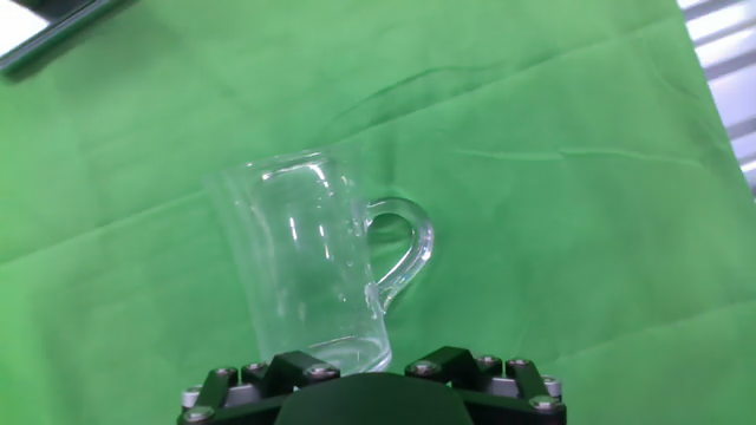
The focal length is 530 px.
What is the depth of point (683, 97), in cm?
32.7
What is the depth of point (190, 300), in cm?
34.8
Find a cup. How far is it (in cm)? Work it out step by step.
Pixel: (295, 210)
Opposite edges: (245, 289), (432, 228)
Apparent size = √((432 − 245)² + (289 − 228)²) = 197 px
Real size ≈ 12.7 cm
Depth = focal length × real size / apparent size = 530 × 12.7 / 197 = 34.2 cm
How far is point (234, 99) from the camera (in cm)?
34.7
